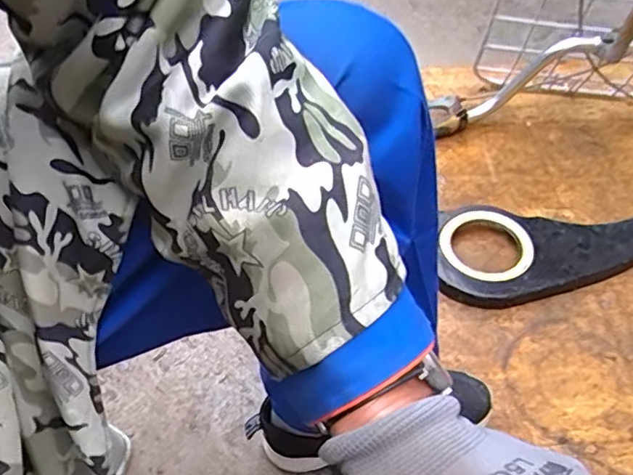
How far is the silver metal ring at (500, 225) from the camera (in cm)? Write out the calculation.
Edges: (438, 245), (534, 246)
Actual span ≈ 14.3 cm
Span in the image = sqrt((534 - 438)^2 + (246 - 245)^2) = 96 px
Focal length ≈ 570 px
Depth = focal length * actual span / span in the image = 570 * 14.3 / 96 = 84.9 cm
